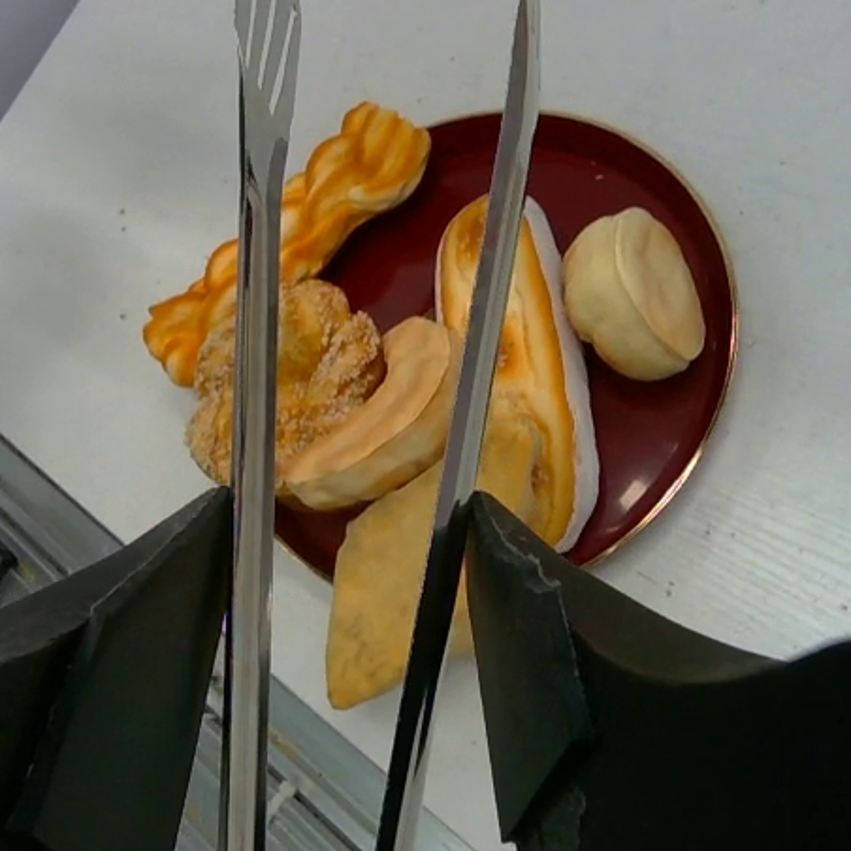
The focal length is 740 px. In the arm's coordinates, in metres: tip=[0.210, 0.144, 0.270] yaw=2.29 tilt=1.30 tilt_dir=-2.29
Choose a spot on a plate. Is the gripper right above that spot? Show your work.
Plate: pixel (624, 168)
Going straight down, the gripper lands at: (583, 635)
Gap right in the image ~ 0.050 m
Gap up in the image ~ 0.255 m
Image right, in the arm's axes = (cos(yaw), sin(yaw)) = (cos(2.29), sin(2.29)) = (-0.659, 0.752)
Image up, in the arm's axes = (-sin(yaw), cos(yaw)) = (-0.752, -0.659)
Move = gap right * image right + gap up * image up = 0.050 * (-0.659, 0.752) + 0.255 * (-0.752, -0.659) = (-0.225, -0.130) m
Goal = tip + move = (0.210, 0.144) + (-0.225, -0.130) = (-0.015, 0.014) m
Distance to move = sqrt((-0.225)**2 + (-0.130)**2) = 0.260 m
Lined up (within 0.02 m)? 0.260 >= 0.02, so no
